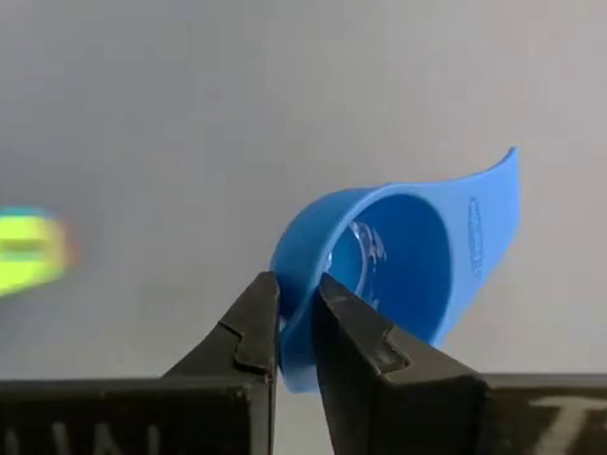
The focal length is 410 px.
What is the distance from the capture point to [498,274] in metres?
0.240

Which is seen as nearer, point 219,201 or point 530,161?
point 219,201

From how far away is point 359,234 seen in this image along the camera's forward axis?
0.127 metres

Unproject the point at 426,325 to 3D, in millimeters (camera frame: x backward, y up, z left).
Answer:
(-117, -27, -34)

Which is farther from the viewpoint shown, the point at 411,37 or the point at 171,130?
the point at 411,37

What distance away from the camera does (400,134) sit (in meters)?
0.235

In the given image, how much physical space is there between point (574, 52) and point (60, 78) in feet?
0.954

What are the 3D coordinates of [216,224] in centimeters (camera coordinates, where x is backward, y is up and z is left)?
(-21.5, 0.2, 4.6)

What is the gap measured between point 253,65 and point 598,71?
201mm

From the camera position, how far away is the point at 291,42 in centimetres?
22.8

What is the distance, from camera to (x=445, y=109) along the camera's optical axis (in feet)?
0.788

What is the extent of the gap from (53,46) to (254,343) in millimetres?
220

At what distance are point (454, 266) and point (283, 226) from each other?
0.384 feet

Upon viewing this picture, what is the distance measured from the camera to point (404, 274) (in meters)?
0.123

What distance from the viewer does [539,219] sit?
0.806 feet

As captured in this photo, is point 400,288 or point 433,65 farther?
point 433,65

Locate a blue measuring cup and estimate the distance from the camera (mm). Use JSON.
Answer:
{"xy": [392, 254], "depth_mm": 124}

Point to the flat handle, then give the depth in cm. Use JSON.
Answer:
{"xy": [487, 215], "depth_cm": 13.1}

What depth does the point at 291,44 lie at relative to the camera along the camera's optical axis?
22.8 centimetres
